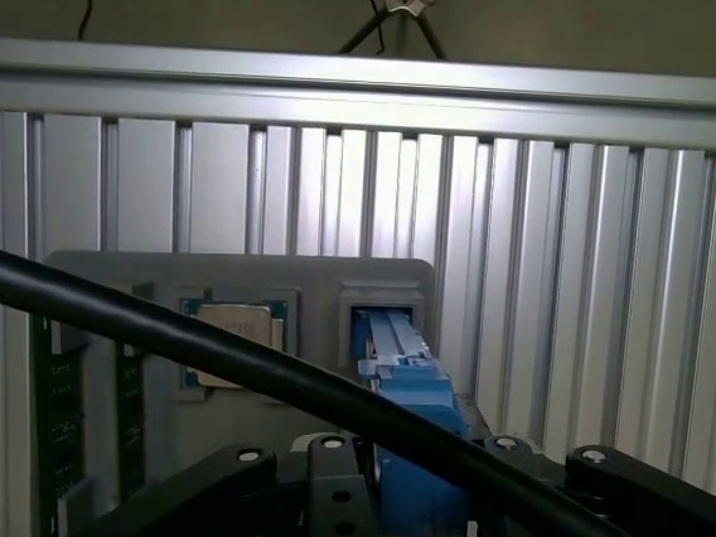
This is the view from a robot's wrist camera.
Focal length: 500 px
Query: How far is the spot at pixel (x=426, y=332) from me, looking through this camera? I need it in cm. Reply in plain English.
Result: The camera is separated from the spot at pixel (x=426, y=332) by 26.4 cm.
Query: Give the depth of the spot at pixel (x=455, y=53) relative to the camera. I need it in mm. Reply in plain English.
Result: The spot at pixel (x=455, y=53) lies at roughly 1103 mm from the camera.
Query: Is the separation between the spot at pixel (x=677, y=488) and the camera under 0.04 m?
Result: No.
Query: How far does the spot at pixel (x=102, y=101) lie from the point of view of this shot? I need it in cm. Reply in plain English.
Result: The camera is separated from the spot at pixel (x=102, y=101) by 26.6 cm.
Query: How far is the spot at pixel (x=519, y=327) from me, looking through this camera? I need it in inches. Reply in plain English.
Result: The spot at pixel (x=519, y=327) sits 10.5 in from the camera.
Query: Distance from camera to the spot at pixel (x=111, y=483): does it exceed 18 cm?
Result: Yes.
